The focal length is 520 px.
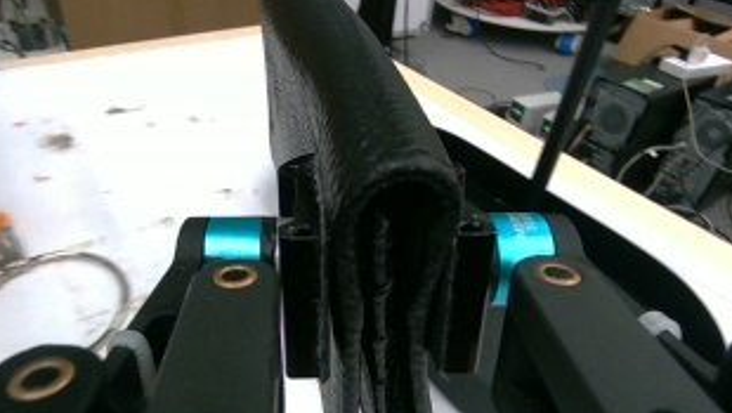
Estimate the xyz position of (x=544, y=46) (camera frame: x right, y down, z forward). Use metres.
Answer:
(0.946, -0.857, 2.854)

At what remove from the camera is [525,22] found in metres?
2.656

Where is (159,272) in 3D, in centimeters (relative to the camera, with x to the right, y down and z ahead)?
(-12.3, 3.9, 29.5)

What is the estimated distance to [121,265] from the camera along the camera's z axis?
29.7 cm

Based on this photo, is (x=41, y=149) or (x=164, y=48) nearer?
(x=41, y=149)

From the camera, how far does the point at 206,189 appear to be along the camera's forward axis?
1.209 feet

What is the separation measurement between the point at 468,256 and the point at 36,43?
231.3 centimetres

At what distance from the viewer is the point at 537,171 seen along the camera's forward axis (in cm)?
33.8

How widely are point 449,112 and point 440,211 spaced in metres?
0.487

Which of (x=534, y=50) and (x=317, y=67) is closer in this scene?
(x=317, y=67)

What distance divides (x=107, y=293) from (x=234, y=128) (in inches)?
8.20

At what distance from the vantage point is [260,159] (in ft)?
1.345

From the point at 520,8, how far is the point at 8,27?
2381 mm

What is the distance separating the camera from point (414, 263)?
0.263 ft

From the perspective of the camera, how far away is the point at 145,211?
0.340 m

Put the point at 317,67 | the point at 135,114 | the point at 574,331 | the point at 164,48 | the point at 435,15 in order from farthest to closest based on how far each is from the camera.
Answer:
the point at 435,15, the point at 164,48, the point at 135,114, the point at 317,67, the point at 574,331

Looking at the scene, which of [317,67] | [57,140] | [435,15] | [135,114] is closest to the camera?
[317,67]

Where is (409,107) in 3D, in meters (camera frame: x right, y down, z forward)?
(0.007, -0.017, 0.089)

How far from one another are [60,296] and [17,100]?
0.275 metres

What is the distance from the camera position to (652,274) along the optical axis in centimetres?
31.1

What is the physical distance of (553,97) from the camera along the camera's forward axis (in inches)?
72.45

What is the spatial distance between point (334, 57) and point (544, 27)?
282.2cm

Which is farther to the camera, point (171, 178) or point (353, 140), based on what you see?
point (171, 178)
